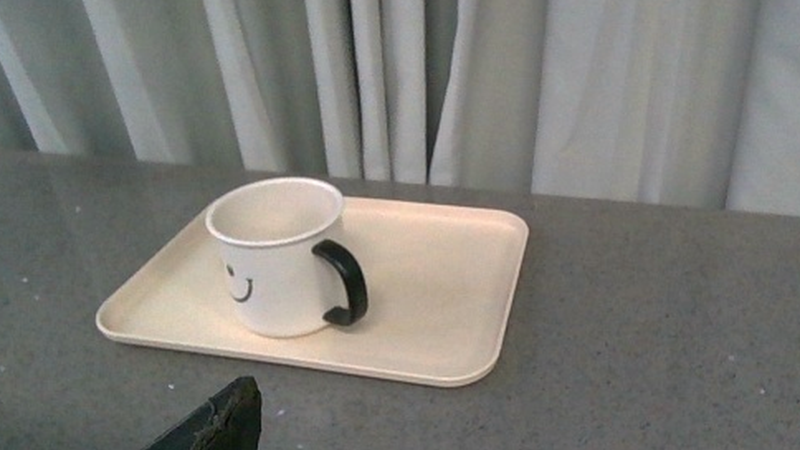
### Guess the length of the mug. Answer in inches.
4.8

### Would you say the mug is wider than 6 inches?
No

